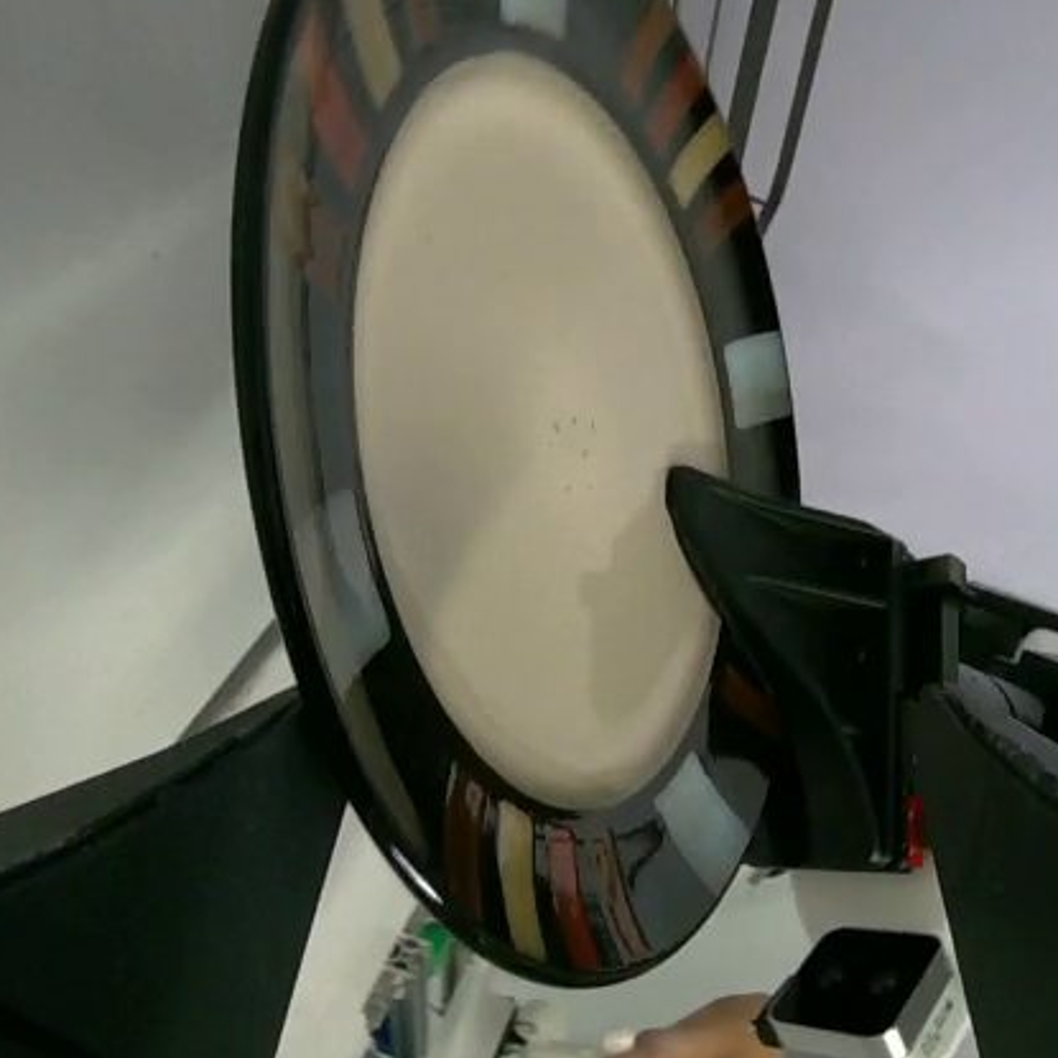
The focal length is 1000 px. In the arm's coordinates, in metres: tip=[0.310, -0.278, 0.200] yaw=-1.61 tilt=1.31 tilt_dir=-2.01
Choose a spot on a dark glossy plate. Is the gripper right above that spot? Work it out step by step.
Dark glossy plate: pixel (579, 901)
Going straight down, the gripper lands at: (415, 630)
Error right in the picture ≈ -0.031 m, ignoring height (the point only appears right of the landing spot because of the viewpoint)
Error up in the picture ≈ -0.039 m
Picture right, in the arm's axes = (cos(yaw), sin(yaw)) = (cos(-1.61), sin(-1.61)) = (-0.039, -0.999)
Picture up, in the arm's axes = (-sin(yaw), cos(yaw)) = (0.999, -0.039)
Move = error right × picture right + error up × picture up = -0.031 × (-0.039, -0.999) + (-0.039) × (0.999, -0.039) = (-0.038, 0.032) m
Target = tip + move = (0.310, -0.278) + (-0.038, 0.032) = (0.272, -0.246) m
Distance to move = √((-0.038)² + 0.032²) = 0.050 m
Lined up (within 0.02 m)? 0.050 ≥ 0.02, so no
